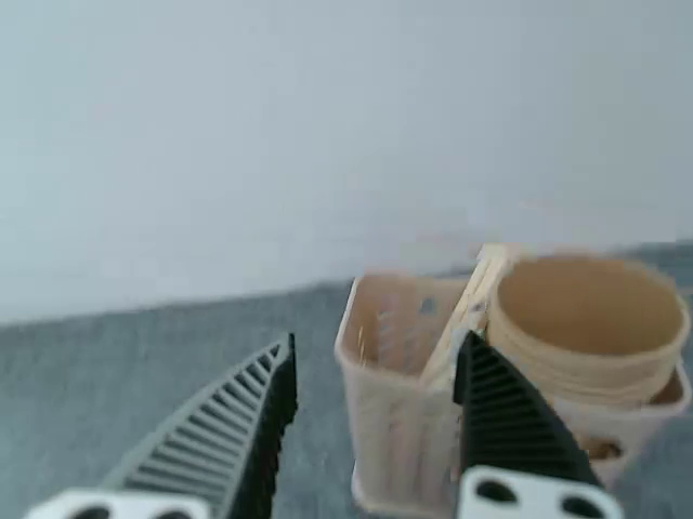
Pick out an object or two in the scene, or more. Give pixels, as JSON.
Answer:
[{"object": "pale wall", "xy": [326, 130]}]

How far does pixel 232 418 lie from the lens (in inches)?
3.65

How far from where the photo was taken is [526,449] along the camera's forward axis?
3.34 inches

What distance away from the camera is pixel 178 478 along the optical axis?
0.080 metres

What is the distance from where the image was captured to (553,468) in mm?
81

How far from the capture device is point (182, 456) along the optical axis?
8.3 cm

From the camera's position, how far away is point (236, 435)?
0.293ft

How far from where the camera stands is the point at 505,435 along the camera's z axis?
0.290 ft
